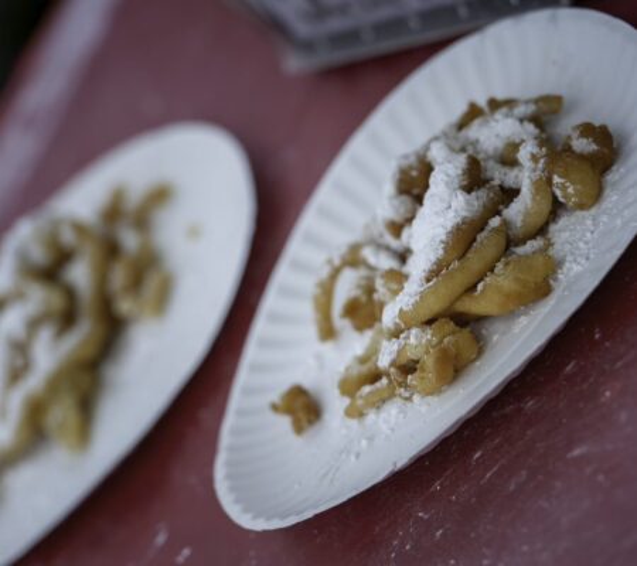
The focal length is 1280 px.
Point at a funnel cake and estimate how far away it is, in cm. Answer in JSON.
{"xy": [459, 245], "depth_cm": 44.5}
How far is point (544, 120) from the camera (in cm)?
47.8
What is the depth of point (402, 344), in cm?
44.6
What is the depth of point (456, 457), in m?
0.446
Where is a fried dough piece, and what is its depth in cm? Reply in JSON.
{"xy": [456, 278], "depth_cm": 43.9}
